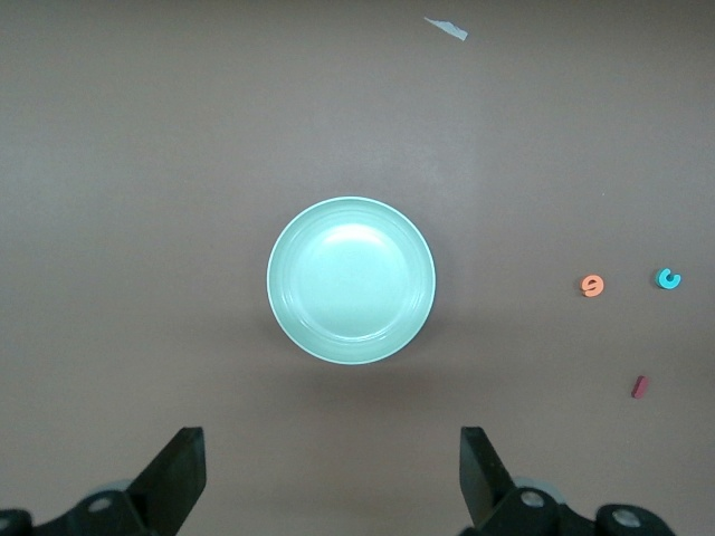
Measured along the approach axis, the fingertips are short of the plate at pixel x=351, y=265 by 14.5 in.
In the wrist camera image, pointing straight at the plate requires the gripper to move up.
